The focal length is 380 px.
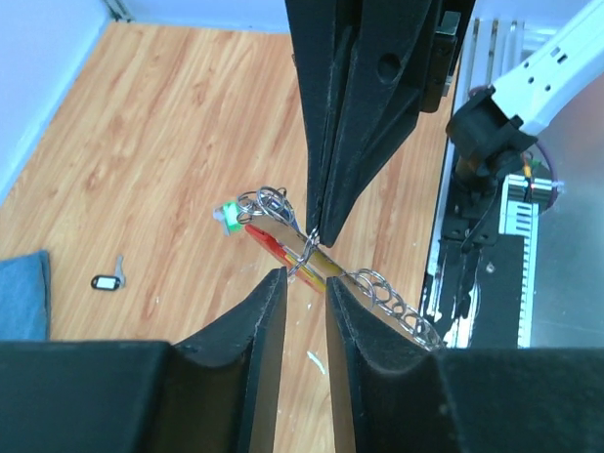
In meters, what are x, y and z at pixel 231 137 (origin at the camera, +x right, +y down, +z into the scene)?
(-0.118, -0.149, 0.639)

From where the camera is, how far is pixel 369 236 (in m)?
0.534

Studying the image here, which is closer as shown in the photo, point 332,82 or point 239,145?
point 332,82

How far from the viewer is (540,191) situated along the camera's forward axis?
0.518 metres

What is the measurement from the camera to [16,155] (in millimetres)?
686

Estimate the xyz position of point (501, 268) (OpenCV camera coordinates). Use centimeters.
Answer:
(25.8, 5.5, 48.7)

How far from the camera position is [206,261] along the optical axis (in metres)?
0.556

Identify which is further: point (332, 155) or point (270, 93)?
point (270, 93)

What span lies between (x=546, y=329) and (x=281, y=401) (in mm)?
334

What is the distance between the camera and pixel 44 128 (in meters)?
0.714

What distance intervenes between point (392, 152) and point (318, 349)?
0.354m

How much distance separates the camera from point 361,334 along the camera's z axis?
8.5cm

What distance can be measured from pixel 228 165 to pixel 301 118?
0.143 meters

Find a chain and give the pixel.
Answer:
(396, 301)

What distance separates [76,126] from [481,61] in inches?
28.36

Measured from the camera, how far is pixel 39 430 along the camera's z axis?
3.0 cm

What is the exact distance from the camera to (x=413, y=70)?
6.18 inches
